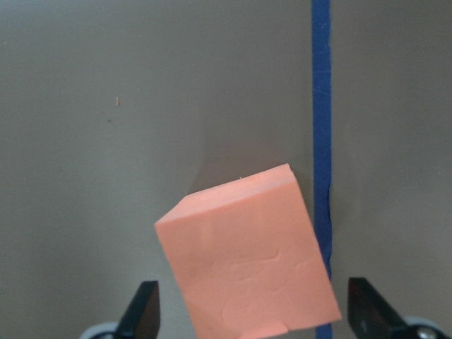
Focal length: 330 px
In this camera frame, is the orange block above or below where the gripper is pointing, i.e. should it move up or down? Up.
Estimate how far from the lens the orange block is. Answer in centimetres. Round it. 13 cm.
